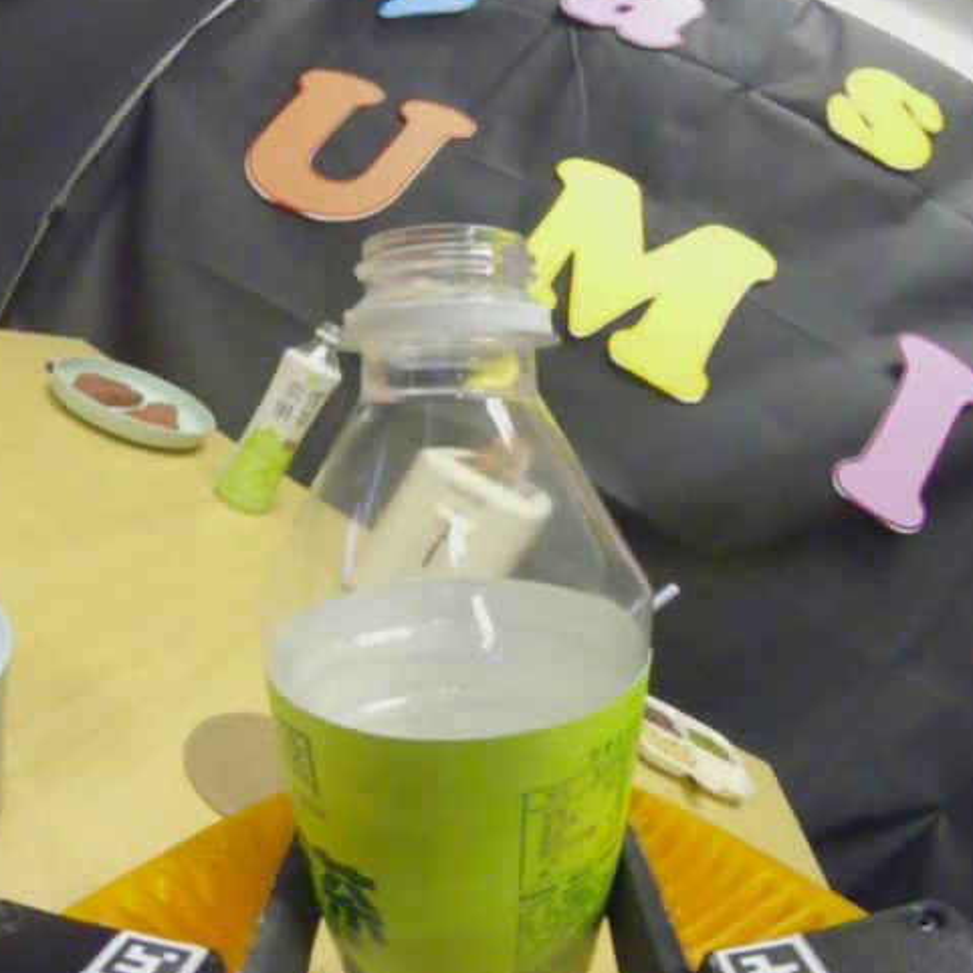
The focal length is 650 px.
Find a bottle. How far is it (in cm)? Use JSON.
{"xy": [459, 606], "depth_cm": 8.9}
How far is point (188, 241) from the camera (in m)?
0.821
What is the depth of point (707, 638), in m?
0.790
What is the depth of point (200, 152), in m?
0.798
